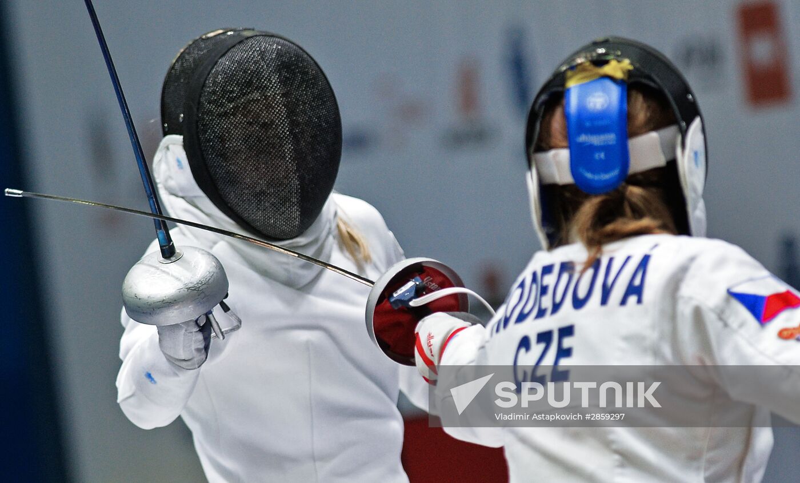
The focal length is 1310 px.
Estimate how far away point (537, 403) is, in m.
1.387
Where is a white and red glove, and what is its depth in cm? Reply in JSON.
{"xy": [437, 340], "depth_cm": 154.1}
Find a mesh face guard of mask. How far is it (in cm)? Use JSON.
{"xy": [256, 128], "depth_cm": 170.1}
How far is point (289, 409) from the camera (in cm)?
174.6
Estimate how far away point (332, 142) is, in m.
1.779
